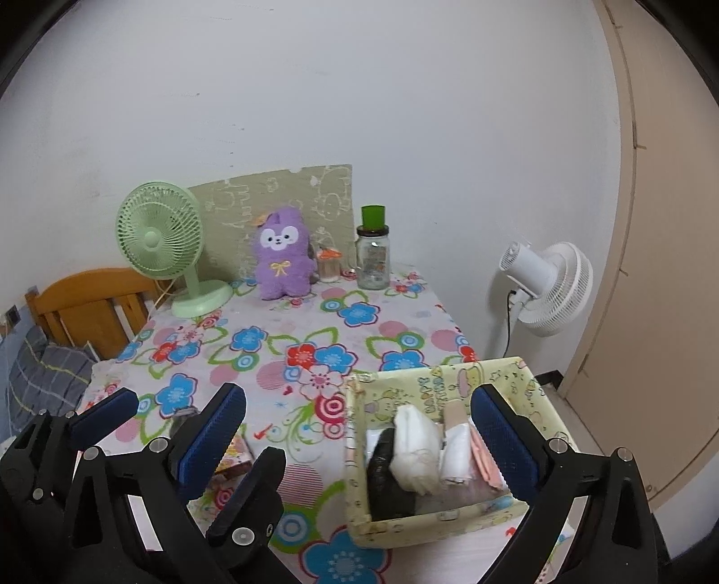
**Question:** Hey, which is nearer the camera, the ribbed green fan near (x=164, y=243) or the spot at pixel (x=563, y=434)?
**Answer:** the spot at pixel (x=563, y=434)

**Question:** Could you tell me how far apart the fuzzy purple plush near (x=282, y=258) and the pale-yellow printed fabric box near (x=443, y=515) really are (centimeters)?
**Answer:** around 57.2cm

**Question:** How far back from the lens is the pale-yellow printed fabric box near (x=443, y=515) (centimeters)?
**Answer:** around 14.0cm

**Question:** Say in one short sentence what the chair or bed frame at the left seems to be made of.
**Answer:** It seems to be made of wood.

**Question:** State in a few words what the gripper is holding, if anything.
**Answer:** Nothing

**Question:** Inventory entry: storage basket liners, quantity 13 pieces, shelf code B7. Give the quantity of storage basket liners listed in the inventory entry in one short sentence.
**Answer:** The listed quantity is 13 pieces.

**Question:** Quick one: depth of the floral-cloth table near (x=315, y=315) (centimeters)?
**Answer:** around 55.9cm

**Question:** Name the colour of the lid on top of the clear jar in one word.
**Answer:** Green

